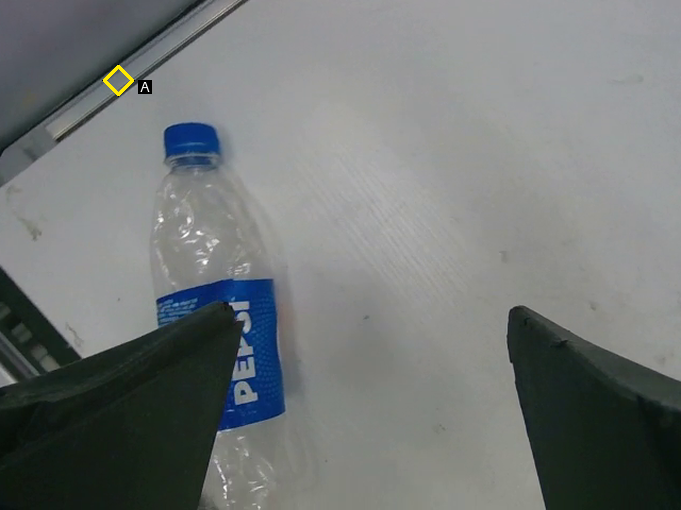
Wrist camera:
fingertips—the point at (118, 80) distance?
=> Approximately 0.247 m
